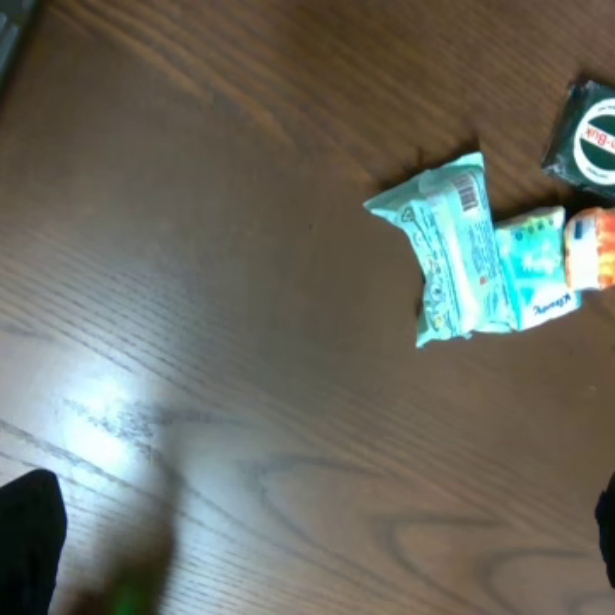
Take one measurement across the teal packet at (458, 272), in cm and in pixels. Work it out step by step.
Physical size ≈ 11.1 cm
Endpoints: (420, 172), (480, 330)
Apparent size = sqrt((480 - 420)^2 + (330 - 172)^2) = 169 px
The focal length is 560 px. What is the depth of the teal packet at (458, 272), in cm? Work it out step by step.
Depth = focal length * physical size / apparent size = 560 * 11.1 / 169 = 36.8 cm
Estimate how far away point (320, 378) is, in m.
0.391
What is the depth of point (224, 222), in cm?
35.8
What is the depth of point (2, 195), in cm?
33.1
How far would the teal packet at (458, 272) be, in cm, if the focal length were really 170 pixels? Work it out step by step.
Depth = focal length * physical size / apparent size = 170 * 11.1 / 169 = 11.2 cm
